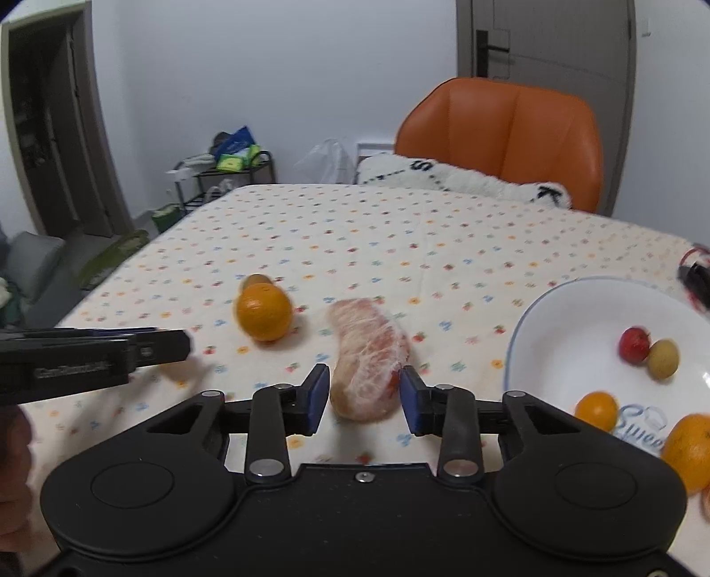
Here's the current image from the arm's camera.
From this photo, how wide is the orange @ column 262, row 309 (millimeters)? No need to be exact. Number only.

39

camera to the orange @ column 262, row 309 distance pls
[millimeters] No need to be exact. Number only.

197

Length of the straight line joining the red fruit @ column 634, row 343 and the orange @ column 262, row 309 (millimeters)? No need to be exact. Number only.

239

